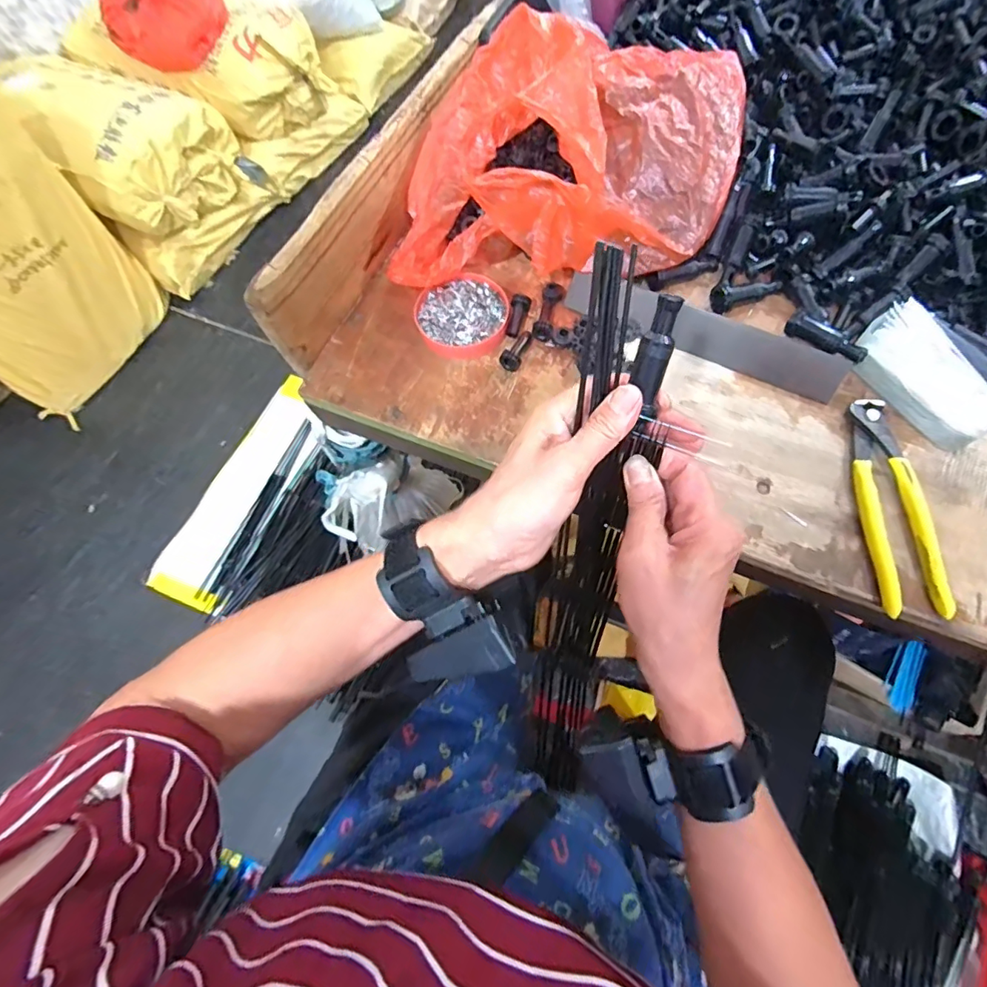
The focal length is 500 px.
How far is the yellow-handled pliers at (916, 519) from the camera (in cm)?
37.6
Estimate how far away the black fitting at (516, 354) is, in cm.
43.1
